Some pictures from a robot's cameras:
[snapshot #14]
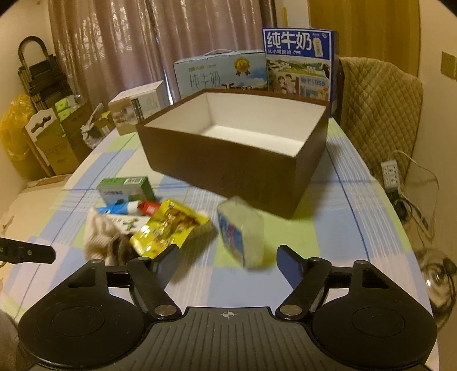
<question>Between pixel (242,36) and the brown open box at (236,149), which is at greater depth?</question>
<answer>I'd go with pixel (242,36).</answer>
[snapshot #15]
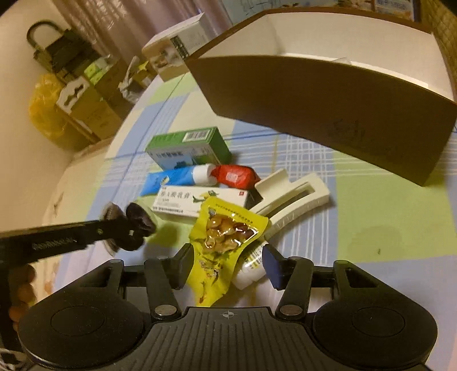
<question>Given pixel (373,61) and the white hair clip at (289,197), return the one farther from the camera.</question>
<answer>The farther one is pixel (373,61).</answer>
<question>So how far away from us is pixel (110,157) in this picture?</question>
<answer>I'd estimate 43.1 centimetres.</answer>
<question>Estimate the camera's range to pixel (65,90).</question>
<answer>Looks like 94.8 centimetres.</answer>
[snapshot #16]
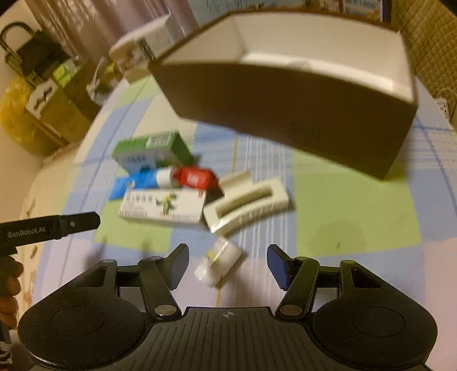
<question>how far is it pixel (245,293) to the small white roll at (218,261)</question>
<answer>Approximately 4.2 centimetres.</answer>
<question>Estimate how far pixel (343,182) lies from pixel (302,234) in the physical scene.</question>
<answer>roughly 7.8 centimetres</answer>
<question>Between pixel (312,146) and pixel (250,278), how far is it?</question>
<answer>16.0 centimetres</answer>
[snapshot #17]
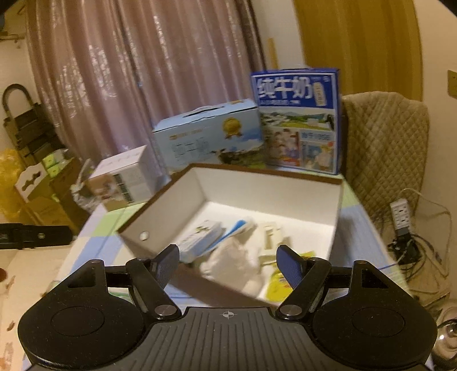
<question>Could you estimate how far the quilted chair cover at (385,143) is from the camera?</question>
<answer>55.0 centimetres from the camera.</answer>
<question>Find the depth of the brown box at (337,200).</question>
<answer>I'd say 35.5 centimetres.</answer>
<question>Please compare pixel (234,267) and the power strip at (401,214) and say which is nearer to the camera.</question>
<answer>Pixel (234,267) sits closer.</answer>
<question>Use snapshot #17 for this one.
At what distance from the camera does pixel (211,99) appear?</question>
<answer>I'd say 125.9 centimetres.</answer>
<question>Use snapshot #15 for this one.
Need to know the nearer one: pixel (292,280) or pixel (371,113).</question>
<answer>pixel (292,280)</answer>
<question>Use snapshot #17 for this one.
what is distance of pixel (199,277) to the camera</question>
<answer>It's roughly 24.6 centimetres from the lens.</answer>
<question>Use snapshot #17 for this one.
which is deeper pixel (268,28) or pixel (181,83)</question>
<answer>Pixel (181,83), I'd say.</answer>
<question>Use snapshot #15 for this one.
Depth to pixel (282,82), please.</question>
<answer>Maybe 19.6 centimetres.</answer>
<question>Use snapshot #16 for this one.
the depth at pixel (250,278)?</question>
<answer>The camera is 20.0 centimetres from pixel (250,278).</answer>
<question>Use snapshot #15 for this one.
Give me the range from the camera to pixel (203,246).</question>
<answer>Depth: 19.0 centimetres.</answer>
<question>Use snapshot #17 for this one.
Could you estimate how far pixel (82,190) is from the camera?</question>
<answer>It's 98.7 centimetres away.</answer>
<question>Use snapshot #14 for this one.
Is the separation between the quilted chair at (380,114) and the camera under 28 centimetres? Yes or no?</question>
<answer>no</answer>
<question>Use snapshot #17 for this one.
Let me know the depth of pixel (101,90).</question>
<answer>Approximately 117.6 centimetres.</answer>
